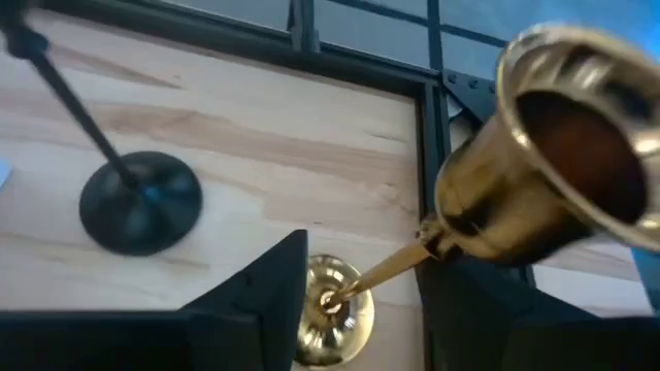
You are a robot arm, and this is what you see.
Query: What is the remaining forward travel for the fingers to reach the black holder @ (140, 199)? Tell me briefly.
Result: Approximately 0.092 meters.
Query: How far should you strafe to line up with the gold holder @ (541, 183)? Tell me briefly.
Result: Looks like 0.025 meters right.
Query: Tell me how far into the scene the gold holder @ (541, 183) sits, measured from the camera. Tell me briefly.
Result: Depth: 0.056 meters.
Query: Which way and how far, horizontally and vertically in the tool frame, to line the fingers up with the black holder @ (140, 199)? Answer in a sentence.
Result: It's 0.127 meters left and 0.022 meters down.
